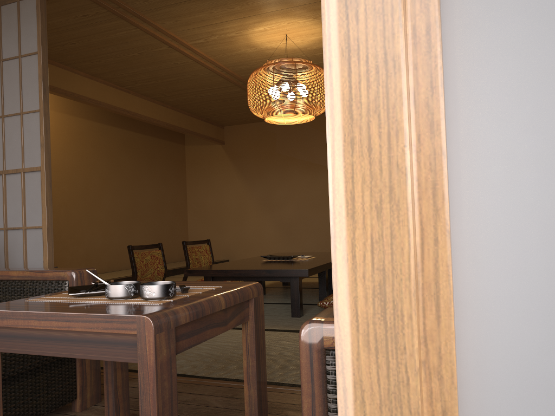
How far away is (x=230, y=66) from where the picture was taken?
215 inches

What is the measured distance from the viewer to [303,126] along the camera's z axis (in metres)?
8.15

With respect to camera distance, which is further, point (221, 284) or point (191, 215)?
point (191, 215)

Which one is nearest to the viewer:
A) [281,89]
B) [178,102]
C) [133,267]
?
[133,267]

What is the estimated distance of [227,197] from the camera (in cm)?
867

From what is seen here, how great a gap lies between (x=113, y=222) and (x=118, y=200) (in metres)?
0.37

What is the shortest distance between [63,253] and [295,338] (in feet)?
14.4

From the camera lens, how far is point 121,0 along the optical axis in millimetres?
3817

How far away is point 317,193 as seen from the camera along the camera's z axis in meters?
8.06

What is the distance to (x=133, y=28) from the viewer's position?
14.3 feet

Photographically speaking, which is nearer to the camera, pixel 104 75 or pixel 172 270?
pixel 104 75

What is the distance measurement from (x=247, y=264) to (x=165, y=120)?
3.78m

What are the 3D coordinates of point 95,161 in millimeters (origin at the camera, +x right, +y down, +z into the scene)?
(-2563, -789, 6773)

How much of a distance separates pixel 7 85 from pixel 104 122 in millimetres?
3280

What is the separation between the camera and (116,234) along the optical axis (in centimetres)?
712

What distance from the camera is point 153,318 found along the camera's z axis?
0.93 meters

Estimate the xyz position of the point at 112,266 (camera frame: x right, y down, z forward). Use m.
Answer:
(-2.40, 0.71, 7.00)

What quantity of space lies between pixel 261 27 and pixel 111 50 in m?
1.59

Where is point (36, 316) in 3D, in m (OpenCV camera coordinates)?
(-0.52, 0.21, 1.03)

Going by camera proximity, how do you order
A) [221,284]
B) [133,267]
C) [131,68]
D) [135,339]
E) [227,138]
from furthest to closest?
[227,138] → [131,68] → [133,267] → [221,284] → [135,339]

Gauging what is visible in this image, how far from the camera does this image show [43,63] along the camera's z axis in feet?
7.92

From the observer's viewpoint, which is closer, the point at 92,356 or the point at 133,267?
the point at 92,356

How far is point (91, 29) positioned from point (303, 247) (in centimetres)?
488
